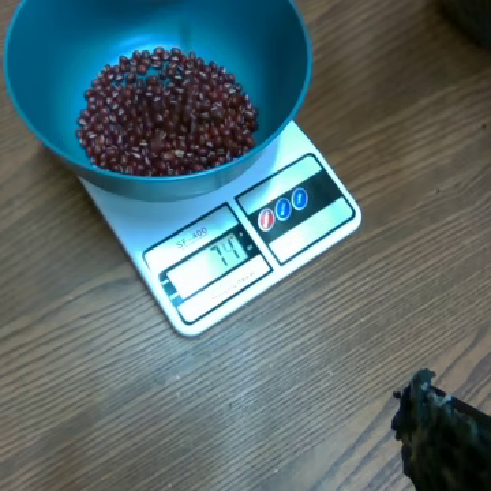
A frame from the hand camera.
Prompt: Move the jaws to point at the bowl at [71, 36]: how far each way?
(a) left by 3.1 in, down by 2.7 in
(b) right by 3.1 in, up by 2.7 in
(c) left by 3.1 in, up by 2.7 in
(d) right by 3.1 in, down by 2.7 in
Response: (c) left by 3.1 in, up by 2.7 in

Prompt: In this picture, the scale at [216, 244] is left of the gripper or right?
(a) left
(b) right
Response: (b) right

Prompt: Robot self-check: advance 13 in in gripper direction; still short of the bowl at [71, 36]?
(a) No
(b) Yes
Response: (a) No

Prompt: Does the TCP fall short of the scale at [216, 244] after 5 in along its heading?
(a) Yes
(b) No
Response: (a) Yes

